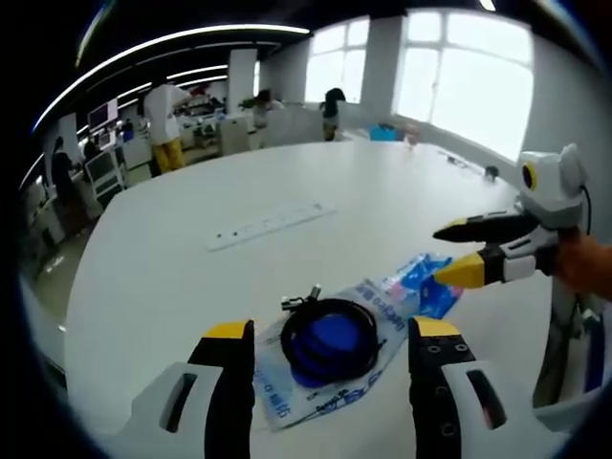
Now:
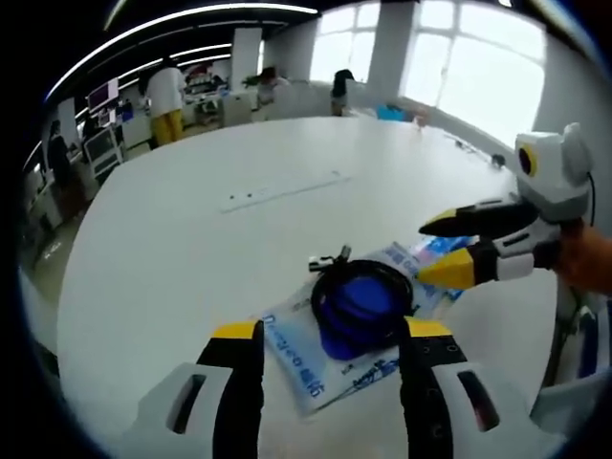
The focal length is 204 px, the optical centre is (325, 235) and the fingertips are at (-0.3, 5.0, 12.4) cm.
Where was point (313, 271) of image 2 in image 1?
[285, 309]
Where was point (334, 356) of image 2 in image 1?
[303, 384]
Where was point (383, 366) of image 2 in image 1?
[346, 395]
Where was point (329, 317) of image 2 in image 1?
[297, 352]
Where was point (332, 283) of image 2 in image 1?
[303, 320]
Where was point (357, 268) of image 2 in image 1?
[327, 306]
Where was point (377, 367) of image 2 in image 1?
[339, 396]
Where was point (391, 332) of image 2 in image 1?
[354, 365]
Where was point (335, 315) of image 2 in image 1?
[303, 350]
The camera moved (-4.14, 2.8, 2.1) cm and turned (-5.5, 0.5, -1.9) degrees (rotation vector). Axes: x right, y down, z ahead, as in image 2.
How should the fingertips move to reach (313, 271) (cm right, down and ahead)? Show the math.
In image 1: (285, 309)
Lens distortion: too large to triangulate
Estimated depth ≈ 22.6 cm
Right of the camera = (x - centre x) · depth / focal length = (313 - 325) · 22.6 / 204 = -1.3 cm
Down from the camera = (y - centre y) · depth / focal length = (271 - 235) · 22.6 / 204 = 4.0 cm
Offset = (right, down, depth) - fingertips = (-1.3, 4.0, 22.6) - (-0.3, 5.0, 12.4) = (-1.0, -1.0, 10.2) cm
Between the fingers? no
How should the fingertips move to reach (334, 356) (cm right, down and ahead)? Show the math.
In image 1: (303, 384)
Lens distortion: too large to triangulate
Estimated depth ≈ 17.0 cm
Right of the camera ≈ 0.8 cm
Down from the camera ≈ 11.5 cm
Offset = (right, down, depth) - fingertips = (0.8, 11.5, 17.0) - (-0.3, 5.0, 12.4) = (1.1, 6.5, 4.6) cm
Between the fingers? no
